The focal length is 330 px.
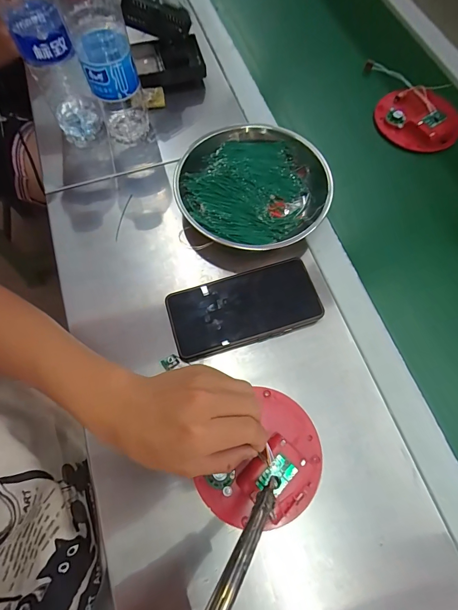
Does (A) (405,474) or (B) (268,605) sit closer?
(B) (268,605)

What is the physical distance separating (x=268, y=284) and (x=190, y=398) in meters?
0.169

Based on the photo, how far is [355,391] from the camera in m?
0.338

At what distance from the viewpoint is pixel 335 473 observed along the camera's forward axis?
31.1 cm

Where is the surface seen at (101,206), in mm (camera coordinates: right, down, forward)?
(-231, -178, 588)

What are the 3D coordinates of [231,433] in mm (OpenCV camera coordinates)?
(2, 97, 245)

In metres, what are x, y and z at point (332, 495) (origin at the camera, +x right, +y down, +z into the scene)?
(0.097, 0.178, 0.305)

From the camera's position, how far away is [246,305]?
1.184 feet

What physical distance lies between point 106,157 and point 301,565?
1.813 feet

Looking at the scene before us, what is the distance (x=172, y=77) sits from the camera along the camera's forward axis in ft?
1.610

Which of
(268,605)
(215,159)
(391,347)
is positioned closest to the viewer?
(268,605)

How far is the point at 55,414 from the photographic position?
1.259ft

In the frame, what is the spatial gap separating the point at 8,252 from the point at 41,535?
0.978 m

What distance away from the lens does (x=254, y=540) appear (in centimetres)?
22.5

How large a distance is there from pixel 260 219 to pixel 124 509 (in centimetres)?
66.2

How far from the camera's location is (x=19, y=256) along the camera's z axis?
3.420 feet

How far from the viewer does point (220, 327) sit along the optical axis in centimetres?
35.2

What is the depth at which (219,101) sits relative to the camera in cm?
53.0

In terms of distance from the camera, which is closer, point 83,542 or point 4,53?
point 83,542

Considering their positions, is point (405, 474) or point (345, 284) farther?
point (345, 284)

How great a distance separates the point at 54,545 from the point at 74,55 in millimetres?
533

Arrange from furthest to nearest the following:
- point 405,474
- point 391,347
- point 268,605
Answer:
point 391,347, point 405,474, point 268,605

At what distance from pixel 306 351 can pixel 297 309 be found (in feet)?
0.154
